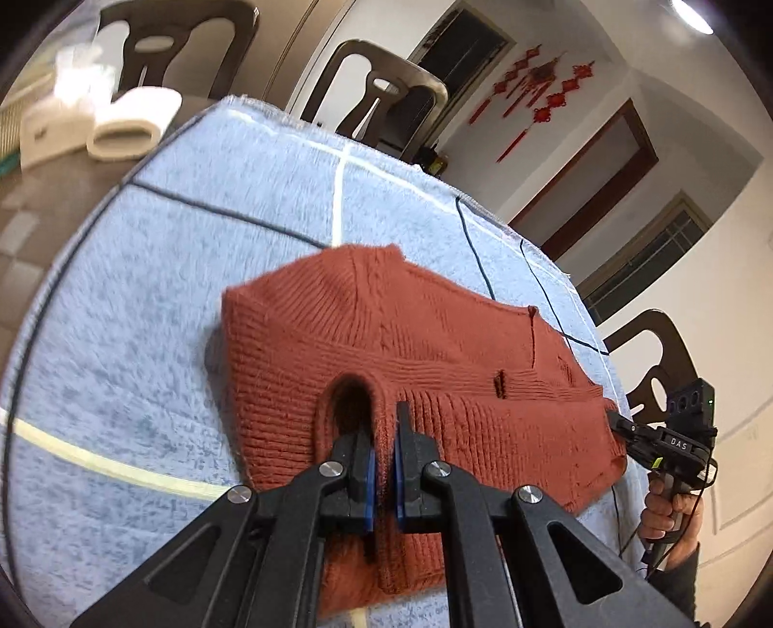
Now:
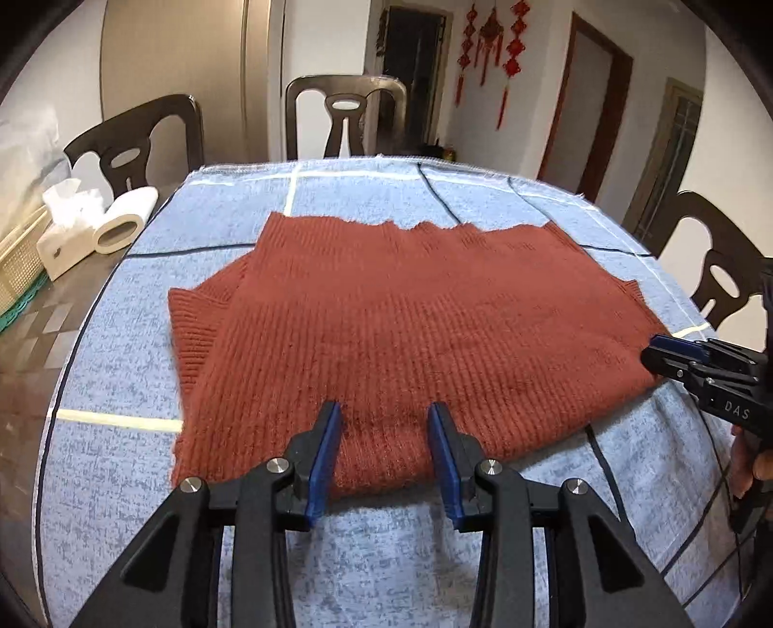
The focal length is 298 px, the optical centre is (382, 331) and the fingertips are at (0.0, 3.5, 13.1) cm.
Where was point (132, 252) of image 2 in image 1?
[141, 180]
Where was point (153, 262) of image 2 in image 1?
[170, 208]
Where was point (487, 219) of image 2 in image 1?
[507, 286]
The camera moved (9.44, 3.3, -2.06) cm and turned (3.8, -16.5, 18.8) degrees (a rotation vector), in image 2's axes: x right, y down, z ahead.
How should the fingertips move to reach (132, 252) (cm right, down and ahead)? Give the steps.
In image 1: (141, 180)
Lens distortion: too large to triangulate
Estimated depth ≈ 19.7 cm
Right of the camera ≈ -23.4 cm
Down from the camera ≈ -7.4 cm
Offset = (right, down, depth) − fingertips = (-23.4, -7.4, 19.7) − (0.0, 3.5, 13.1) = (-23.4, -10.9, 6.6) cm
Between the fingers? no
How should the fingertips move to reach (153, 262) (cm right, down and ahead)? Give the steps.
In image 1: (170, 208)
Lens distortion: too large to triangulate
Estimated depth ≈ 19.4 cm
Right of the camera ≈ -19.6 cm
Down from the camera ≈ -6.0 cm
Offset = (right, down, depth) − fingertips = (-19.6, -6.0, 19.4) − (0.0, 3.5, 13.1) = (-19.6, -9.5, 6.3) cm
Between the fingers? no
